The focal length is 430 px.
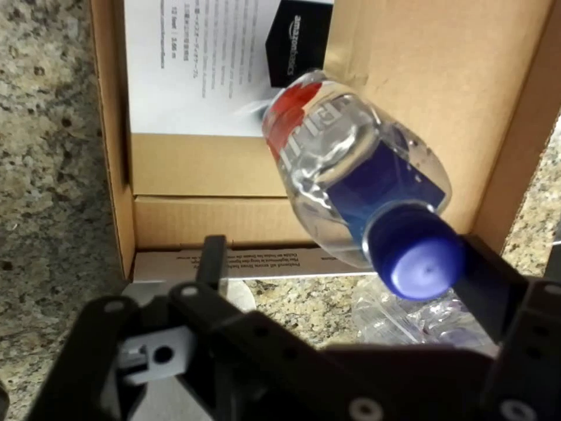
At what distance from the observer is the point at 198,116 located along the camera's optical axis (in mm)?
286

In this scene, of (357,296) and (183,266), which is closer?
(183,266)

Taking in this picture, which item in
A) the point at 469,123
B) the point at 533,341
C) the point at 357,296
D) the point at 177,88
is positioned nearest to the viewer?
the point at 533,341

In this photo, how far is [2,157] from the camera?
0.982 ft

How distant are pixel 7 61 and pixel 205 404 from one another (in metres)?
0.272

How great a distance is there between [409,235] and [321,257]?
0.239m

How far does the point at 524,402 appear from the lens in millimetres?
73

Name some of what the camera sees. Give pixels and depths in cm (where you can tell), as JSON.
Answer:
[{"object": "white label", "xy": [201, 88], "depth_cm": 27.8}, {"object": "cardboard tray", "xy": [522, 116], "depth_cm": 35.9}, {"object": "clear water bottle", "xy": [315, 141]}]

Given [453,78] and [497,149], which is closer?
[453,78]

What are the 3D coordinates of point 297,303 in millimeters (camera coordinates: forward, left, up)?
(425, -17, -92)

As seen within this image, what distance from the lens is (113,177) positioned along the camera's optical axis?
0.285 m

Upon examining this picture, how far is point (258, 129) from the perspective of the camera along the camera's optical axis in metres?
0.300

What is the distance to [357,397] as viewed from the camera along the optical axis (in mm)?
72

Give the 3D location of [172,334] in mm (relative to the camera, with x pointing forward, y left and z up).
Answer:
(111, 28, -32)

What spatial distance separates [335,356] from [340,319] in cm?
36.5

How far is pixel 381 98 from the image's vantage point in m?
0.336

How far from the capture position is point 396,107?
0.343m

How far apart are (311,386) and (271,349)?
0.55 inches
